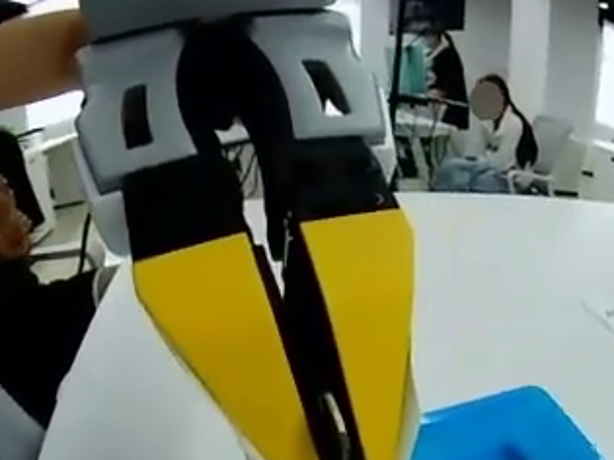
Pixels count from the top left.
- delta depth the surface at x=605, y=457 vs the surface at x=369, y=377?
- The gap is 5.9in.
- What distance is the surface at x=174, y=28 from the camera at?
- It's about 4.3in away.
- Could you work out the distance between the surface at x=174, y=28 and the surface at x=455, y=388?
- approx 12.2in
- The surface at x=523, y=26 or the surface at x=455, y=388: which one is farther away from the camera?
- Probably the surface at x=523, y=26.
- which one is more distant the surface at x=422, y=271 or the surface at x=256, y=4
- It would be the surface at x=422, y=271.
